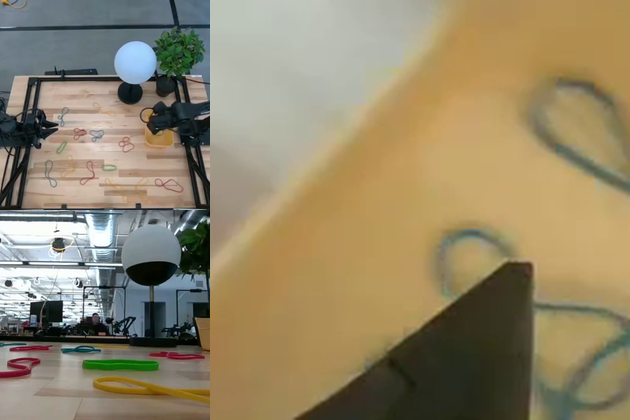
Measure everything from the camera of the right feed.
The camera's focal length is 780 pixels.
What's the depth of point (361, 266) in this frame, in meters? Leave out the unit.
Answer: 0.238
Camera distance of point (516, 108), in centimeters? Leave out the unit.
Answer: 23.7
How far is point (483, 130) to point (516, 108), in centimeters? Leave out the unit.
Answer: 1.2
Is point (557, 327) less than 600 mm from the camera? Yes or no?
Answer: yes
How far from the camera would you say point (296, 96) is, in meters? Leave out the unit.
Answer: 0.241
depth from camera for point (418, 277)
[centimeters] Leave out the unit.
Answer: 23.8
